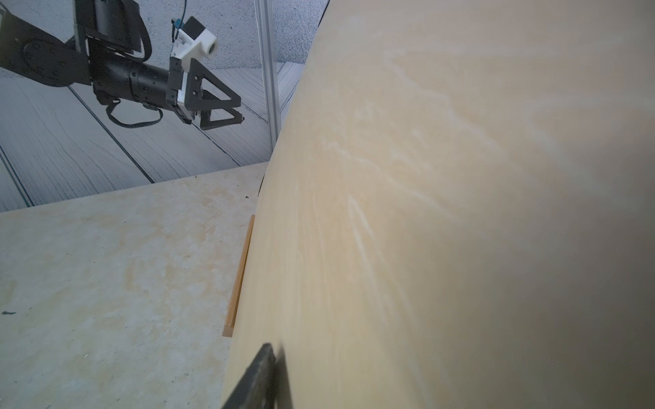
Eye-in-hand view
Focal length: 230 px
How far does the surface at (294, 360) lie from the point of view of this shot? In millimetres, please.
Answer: 88 millimeters.
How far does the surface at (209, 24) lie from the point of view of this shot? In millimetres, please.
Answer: 574 millimeters.
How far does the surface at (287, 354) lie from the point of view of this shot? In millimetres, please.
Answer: 92 millimeters.
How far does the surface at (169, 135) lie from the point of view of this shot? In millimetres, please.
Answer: 599 millimeters.
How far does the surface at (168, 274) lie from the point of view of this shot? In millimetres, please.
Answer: 353 millimeters.
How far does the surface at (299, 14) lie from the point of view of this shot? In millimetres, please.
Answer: 541 millimeters.
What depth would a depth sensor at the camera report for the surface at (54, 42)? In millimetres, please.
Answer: 277 millimeters.
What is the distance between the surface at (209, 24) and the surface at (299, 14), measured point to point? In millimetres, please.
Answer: 230 millimeters.
